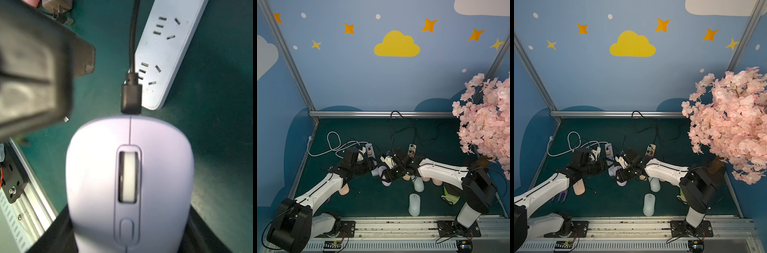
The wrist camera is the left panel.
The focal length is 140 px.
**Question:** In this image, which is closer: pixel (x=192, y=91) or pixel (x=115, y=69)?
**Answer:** pixel (x=192, y=91)

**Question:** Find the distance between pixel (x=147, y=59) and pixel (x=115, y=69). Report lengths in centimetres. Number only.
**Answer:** 5.9

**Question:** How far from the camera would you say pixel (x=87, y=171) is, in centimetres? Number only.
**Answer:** 6.2

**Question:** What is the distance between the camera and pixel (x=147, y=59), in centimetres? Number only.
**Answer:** 13.7

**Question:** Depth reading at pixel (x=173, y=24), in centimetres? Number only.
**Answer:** 12.6

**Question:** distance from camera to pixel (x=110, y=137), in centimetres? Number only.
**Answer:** 6.2

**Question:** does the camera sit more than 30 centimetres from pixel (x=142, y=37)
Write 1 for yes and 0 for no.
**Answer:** 0

